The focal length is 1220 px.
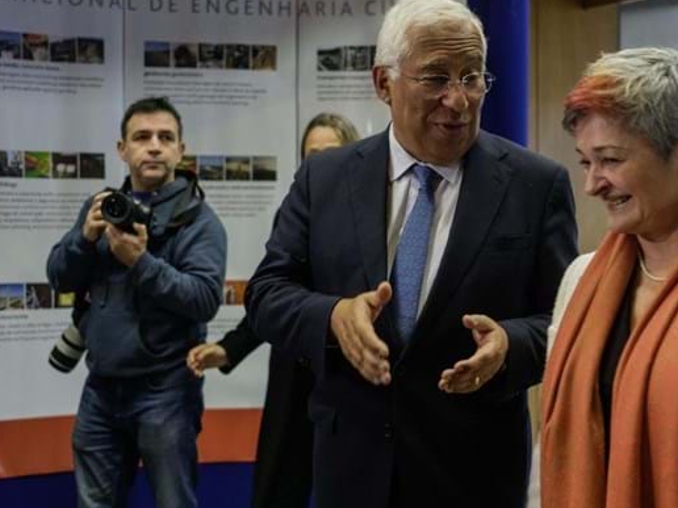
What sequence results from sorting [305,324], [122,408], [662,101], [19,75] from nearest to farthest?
1. [662,101]
2. [305,324]
3. [122,408]
4. [19,75]

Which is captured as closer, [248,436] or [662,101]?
[662,101]

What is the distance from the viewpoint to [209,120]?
4.98 m

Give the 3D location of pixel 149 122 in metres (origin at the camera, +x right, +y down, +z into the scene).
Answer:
(-0.56, -0.39, 3.64)

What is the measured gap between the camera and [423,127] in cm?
213

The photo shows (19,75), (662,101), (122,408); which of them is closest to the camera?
(662,101)

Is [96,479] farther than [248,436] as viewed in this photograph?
No

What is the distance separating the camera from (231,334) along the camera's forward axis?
11.9ft

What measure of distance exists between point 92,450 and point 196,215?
2.50ft

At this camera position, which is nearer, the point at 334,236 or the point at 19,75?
the point at 334,236

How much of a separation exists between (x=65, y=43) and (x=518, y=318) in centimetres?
313

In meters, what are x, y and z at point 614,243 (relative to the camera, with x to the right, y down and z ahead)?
(0.42, -0.02, 1.84)

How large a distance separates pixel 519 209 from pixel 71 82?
303 cm

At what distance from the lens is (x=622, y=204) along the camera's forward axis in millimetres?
1724

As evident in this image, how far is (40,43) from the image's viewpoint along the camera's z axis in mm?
4734

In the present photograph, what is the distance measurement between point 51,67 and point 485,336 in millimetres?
3241

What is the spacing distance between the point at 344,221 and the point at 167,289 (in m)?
1.33

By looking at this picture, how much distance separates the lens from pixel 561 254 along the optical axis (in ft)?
7.10

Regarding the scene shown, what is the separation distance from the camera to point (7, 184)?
15.3 feet

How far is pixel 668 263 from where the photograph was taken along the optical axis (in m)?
1.76

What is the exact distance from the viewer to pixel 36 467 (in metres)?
4.81

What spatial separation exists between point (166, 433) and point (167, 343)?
0.27 metres

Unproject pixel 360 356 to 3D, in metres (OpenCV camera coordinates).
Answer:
(0.03, 0.16, 1.92)
